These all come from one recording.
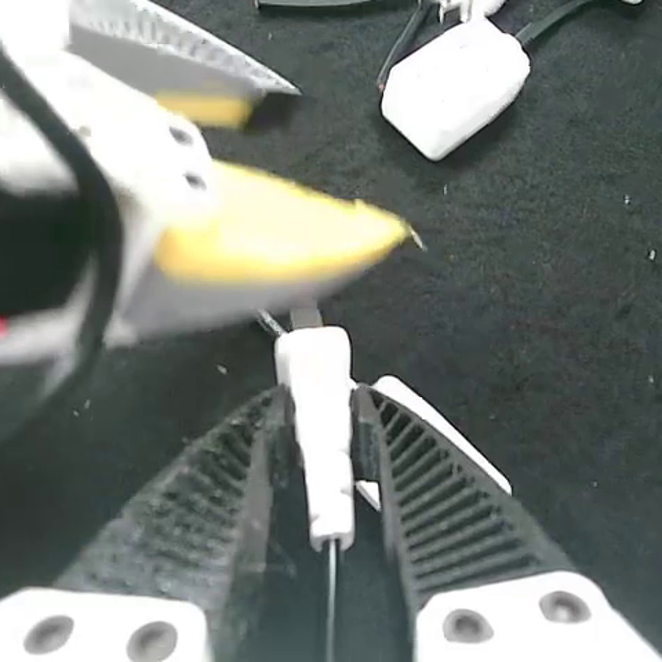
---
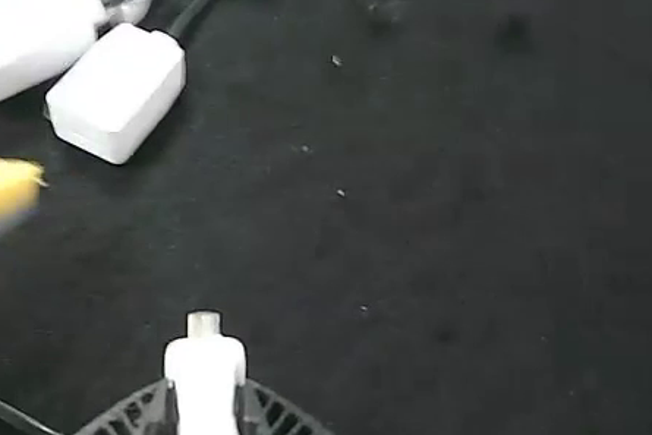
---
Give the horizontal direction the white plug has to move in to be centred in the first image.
left

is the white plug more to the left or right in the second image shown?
left

